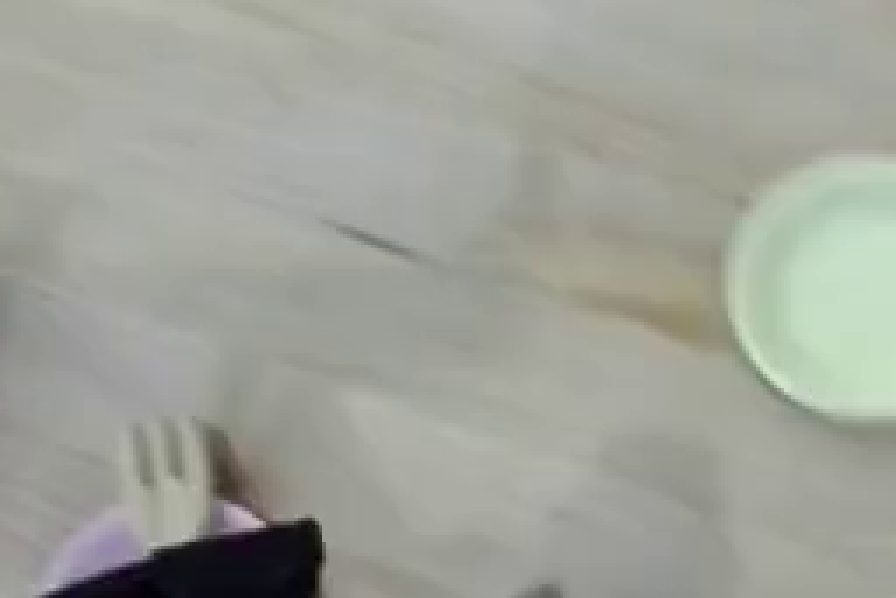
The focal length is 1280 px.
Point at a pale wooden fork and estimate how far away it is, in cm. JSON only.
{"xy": [173, 445], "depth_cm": 36.3}
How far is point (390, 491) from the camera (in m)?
0.374
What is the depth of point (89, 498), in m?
0.378
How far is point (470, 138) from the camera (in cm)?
39.5
